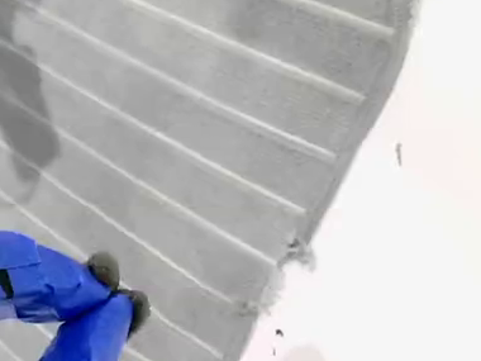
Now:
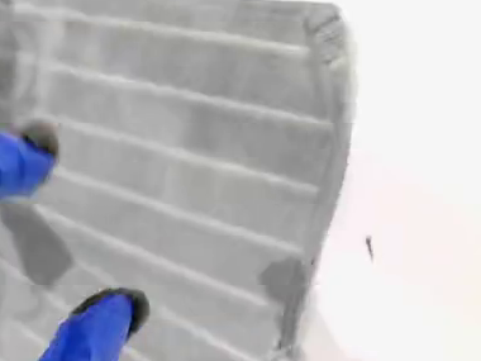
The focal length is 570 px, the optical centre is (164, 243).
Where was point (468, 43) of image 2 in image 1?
out of view
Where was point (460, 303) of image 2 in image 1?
[479, 212]
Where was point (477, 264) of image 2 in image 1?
out of view
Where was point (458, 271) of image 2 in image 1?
out of view
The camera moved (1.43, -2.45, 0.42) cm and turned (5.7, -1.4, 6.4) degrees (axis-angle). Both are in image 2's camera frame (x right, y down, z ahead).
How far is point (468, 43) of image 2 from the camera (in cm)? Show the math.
In image 1: out of view, so can't triangulate
Estimated depth ≈ 19.7 cm
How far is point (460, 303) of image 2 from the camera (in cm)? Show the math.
In image 1: (479, 212)
Lens distortion: small
Corrected for the turn = (479, 212) rotated by (-5.7, 1.4, -6.4) degrees = (494, 233)
Parallax in y = 233 − 303 = -70 px
Pixels from centre = 233 − 243 = -10 px
Depth = (focal length × move down − pixels from centre × move ahead) ÷ parallax = (570 × (-2.45) − (-10) × 0.42) ÷ (-70) = (-1396.5 − (-4.2)) ÷ (-70) = -1392.3 ÷ (-70) = 19.9 cm
